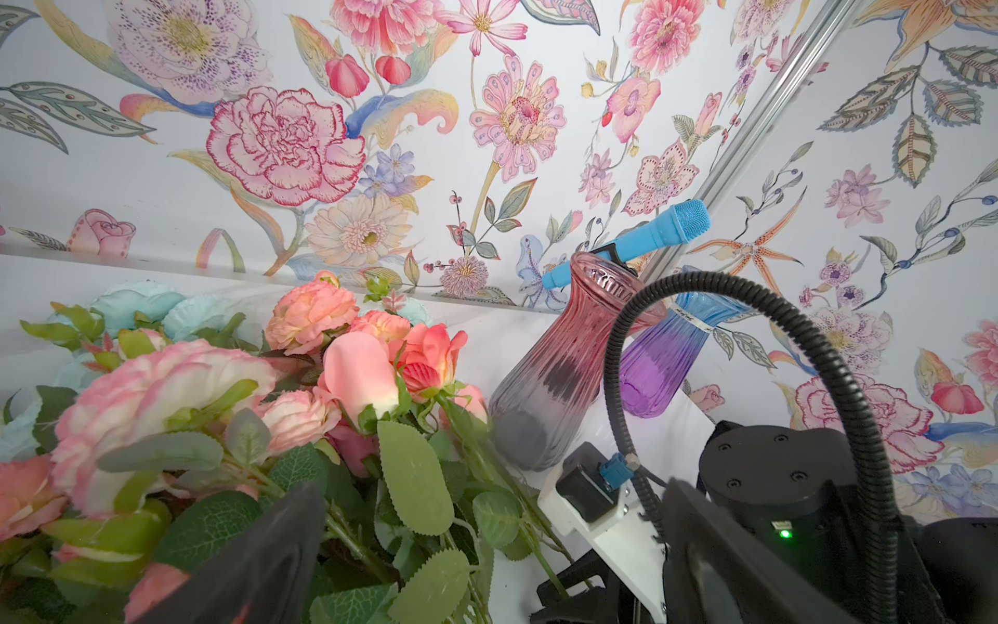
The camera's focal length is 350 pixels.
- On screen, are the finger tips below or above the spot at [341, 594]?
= above
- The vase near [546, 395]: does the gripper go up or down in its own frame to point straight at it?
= down
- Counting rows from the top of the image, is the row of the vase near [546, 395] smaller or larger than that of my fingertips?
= smaller
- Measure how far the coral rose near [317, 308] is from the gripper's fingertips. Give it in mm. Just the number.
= 234
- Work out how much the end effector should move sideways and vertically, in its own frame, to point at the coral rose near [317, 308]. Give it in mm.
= 140 to the left / 39 down
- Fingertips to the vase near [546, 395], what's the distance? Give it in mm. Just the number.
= 263
